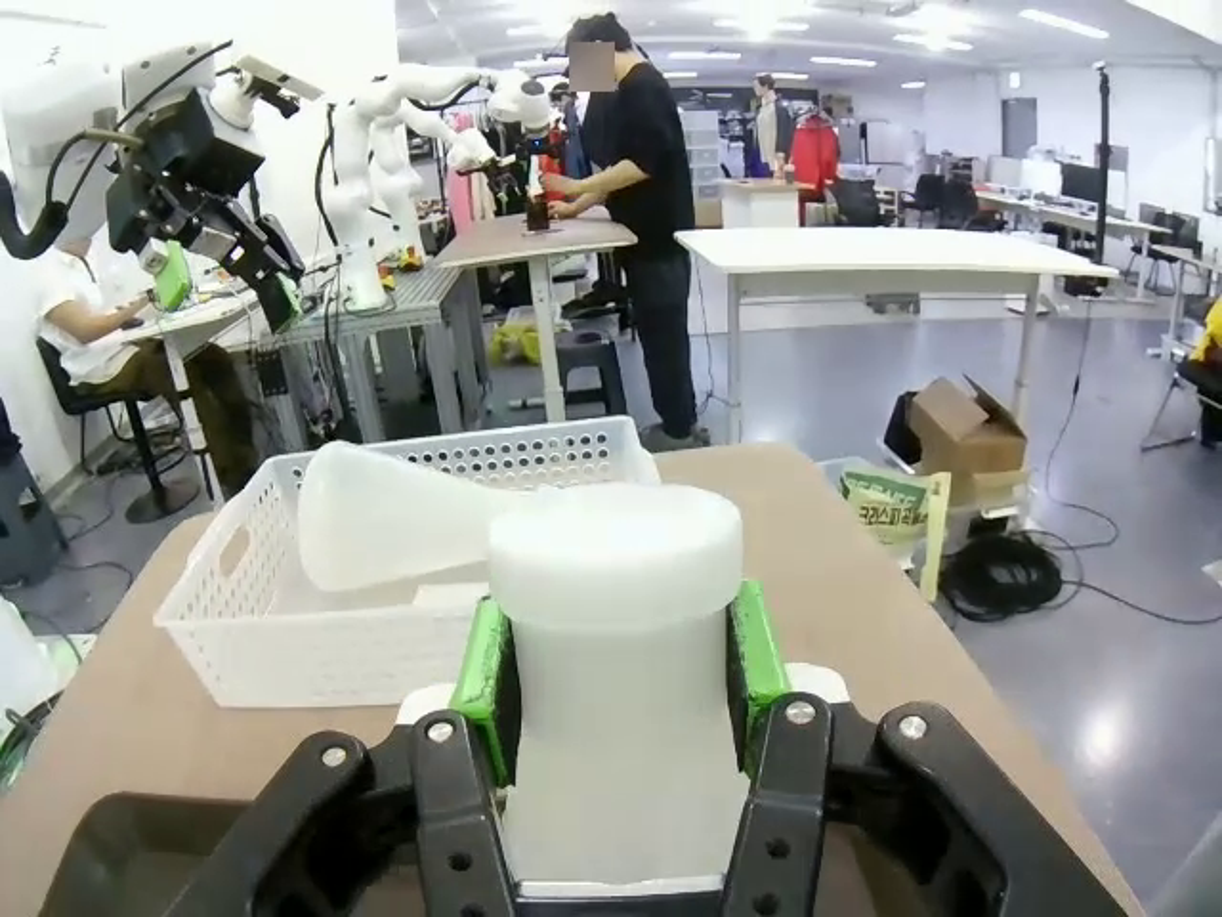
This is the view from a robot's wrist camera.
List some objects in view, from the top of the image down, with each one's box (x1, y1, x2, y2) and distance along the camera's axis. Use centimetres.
- computer monitor: [1022, 159, 1062, 197], 534.4 cm
- computer monitor: [1062, 162, 1102, 204], 496.0 cm
- black office chair: [901, 174, 947, 225], 588.7 cm
- white table: [718, 178, 815, 229], 482.3 cm
- black office chair: [939, 180, 1002, 231], 571.2 cm
- black office chair: [831, 180, 888, 227], 506.6 cm
- white table: [976, 191, 1170, 302], 490.4 cm
- white table: [432, 210, 636, 422], 217.1 cm
- black office chair: [1125, 210, 1199, 290], 431.2 cm
- white table: [676, 227, 1117, 443], 147.9 cm
- white table: [1148, 245, 1222, 361], 333.7 cm
- white table: [116, 290, 258, 506], 202.1 cm
- black stool: [556, 331, 628, 416], 256.3 cm
- black office chair: [36, 338, 199, 523], 253.7 cm
- cardboard box: [909, 376, 1027, 506], 175.3 cm
- white plastic basket: [155, 416, 659, 707], 41.3 cm
- black stool: [0, 453, 69, 585], 210.1 cm
- dark brown tray: [40, 795, 424, 917], 24.8 cm

